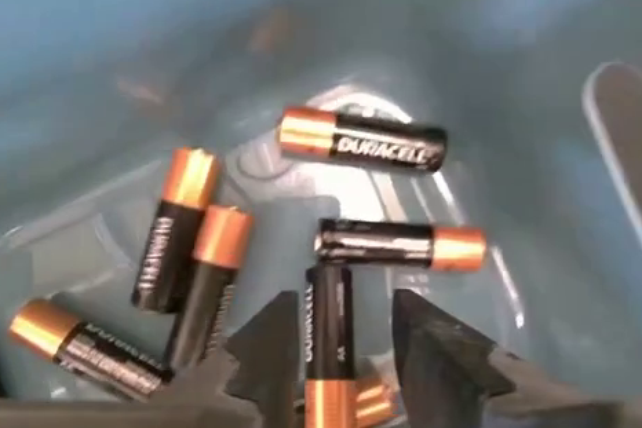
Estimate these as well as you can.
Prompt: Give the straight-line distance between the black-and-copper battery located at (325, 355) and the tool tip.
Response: The black-and-copper battery located at (325, 355) is 1.8cm away.

